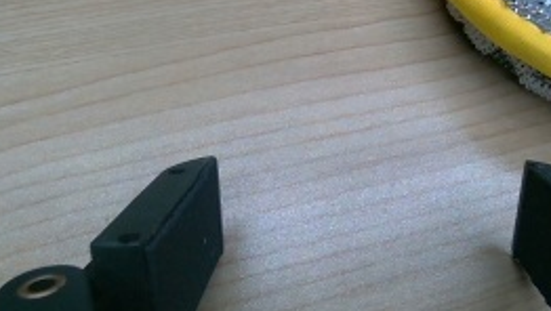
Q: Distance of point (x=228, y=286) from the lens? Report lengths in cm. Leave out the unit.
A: 10.4
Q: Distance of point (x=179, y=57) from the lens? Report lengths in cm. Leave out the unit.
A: 13.9
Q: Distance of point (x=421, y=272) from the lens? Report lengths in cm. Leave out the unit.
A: 10.2
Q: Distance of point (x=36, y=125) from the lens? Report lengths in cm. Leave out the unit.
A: 13.0
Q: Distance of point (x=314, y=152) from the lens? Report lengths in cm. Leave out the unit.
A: 12.0
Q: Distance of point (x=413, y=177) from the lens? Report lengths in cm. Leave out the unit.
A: 11.4
